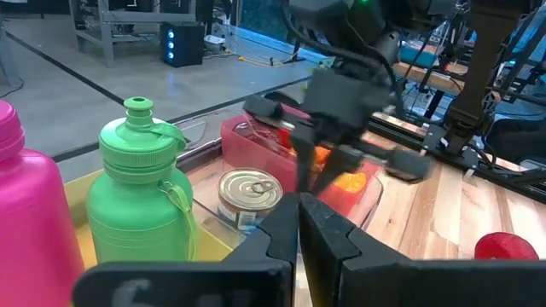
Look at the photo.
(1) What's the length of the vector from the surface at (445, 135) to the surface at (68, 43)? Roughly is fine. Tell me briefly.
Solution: approx 4.5 m
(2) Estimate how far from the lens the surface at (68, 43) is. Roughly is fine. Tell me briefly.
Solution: The depth is 3.6 m.
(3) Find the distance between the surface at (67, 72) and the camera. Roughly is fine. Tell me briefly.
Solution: The surface at (67, 72) sits about 2.8 m away.
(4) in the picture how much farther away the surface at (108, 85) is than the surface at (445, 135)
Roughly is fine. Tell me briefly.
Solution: Estimated 2.1 m.
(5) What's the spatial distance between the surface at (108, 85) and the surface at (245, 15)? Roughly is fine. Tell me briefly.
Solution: About 3.6 m, straight-line.
